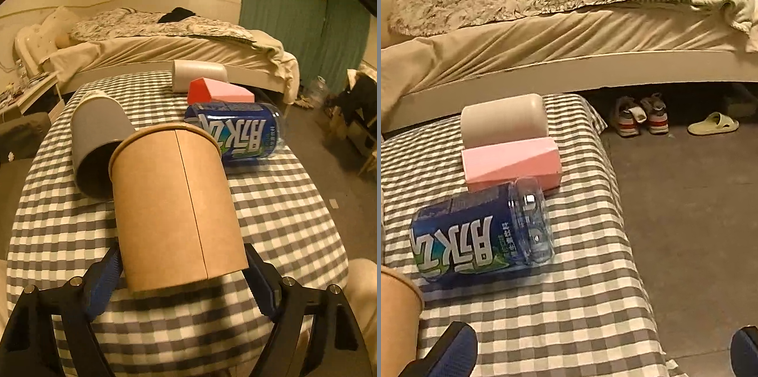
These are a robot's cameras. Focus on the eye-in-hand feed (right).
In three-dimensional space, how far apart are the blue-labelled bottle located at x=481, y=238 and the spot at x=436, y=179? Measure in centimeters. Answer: 22.0 centimeters
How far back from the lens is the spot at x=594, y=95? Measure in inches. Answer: 59.0 inches
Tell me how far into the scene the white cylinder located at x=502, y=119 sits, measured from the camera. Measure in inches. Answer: 15.7 inches
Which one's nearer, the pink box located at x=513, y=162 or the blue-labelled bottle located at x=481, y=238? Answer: the blue-labelled bottle
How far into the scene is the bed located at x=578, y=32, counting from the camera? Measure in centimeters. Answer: 116.8 centimeters
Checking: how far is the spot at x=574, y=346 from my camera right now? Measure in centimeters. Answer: 21.2 centimeters
